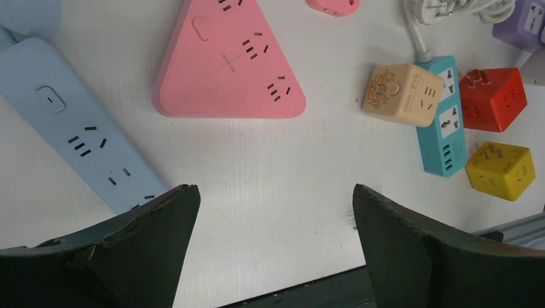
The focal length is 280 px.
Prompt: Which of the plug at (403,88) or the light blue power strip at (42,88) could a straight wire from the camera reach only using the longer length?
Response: the plug

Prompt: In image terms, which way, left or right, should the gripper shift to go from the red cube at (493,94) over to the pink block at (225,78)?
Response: left

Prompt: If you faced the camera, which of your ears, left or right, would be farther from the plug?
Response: right

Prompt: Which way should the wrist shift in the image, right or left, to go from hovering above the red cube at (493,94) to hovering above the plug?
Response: left

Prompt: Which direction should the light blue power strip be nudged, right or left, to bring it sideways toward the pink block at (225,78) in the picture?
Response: right

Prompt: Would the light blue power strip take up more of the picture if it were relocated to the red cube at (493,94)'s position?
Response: no

